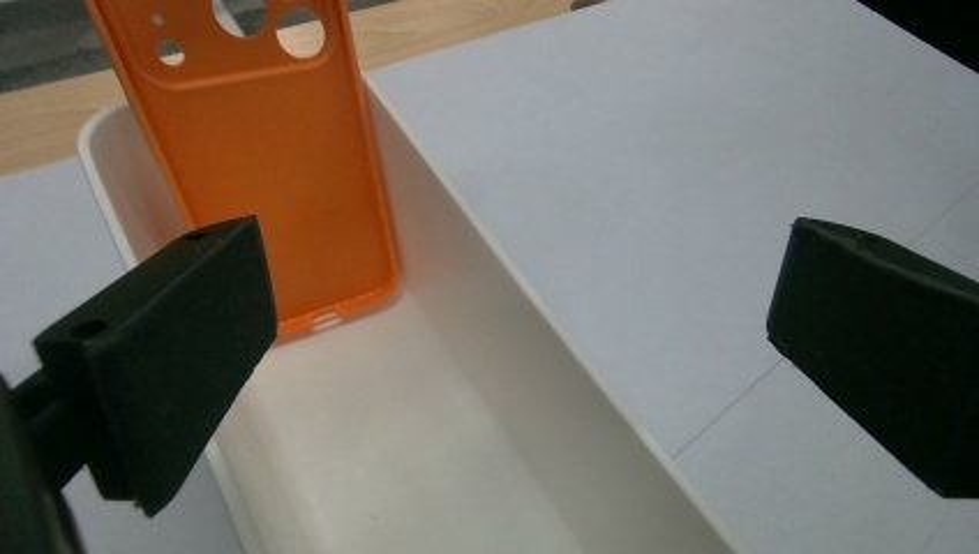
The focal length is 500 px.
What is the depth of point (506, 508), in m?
0.20
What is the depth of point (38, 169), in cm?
25.8
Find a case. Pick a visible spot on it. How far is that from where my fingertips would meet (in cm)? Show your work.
Where the fingertips would meet: pixel (511, 255), depth ≈ 10.8 cm
Case: pixel (248, 148), depth ≈ 18.6 cm
Ahead = object depth - fingertip depth = 18.6 - 10.8 = 7.8 cm
Right of the fingertips ≈ -9.5 cm
Down from the fingertips ≈ -4.3 cm
Straight-line distance = √(ahead² + right² + down²) = √(7.8² + (-9.5)² + (-4.3)²) = 13.0 cm
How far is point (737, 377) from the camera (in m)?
0.25
